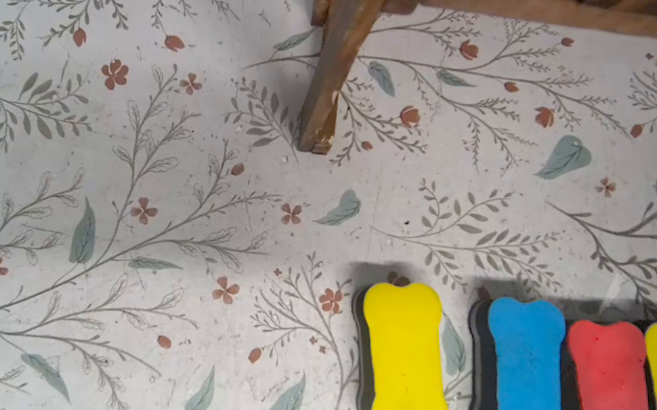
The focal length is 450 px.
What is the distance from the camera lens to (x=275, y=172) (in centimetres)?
26.1

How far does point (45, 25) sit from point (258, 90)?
134 mm

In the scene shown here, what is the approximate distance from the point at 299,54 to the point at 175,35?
75mm

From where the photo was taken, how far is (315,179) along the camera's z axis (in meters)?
0.266

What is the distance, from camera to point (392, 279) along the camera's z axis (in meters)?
0.265

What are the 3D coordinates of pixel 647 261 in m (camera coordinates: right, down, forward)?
(0.167, 0.030, 0.300)

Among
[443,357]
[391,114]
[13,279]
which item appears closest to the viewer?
[13,279]

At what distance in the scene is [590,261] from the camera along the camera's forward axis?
0.959 feet

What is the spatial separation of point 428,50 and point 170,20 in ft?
0.505

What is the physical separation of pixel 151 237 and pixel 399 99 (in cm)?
16.2

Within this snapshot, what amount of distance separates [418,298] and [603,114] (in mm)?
157

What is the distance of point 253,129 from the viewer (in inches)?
10.36

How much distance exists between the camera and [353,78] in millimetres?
283

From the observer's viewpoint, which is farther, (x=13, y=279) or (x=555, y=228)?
(x=555, y=228)

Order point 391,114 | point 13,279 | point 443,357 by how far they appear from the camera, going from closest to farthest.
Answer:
point 13,279 → point 443,357 → point 391,114

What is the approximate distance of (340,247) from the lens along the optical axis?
0.261 m

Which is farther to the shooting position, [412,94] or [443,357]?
[412,94]

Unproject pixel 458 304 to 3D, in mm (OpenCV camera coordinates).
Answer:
(66, 52, 270)

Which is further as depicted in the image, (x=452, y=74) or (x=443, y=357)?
(x=452, y=74)

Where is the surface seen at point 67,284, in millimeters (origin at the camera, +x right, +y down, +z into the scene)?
(-142, 41, 222)

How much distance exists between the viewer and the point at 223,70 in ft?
0.871

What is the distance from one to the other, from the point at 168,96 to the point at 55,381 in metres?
0.162

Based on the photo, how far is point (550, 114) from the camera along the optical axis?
1.001ft
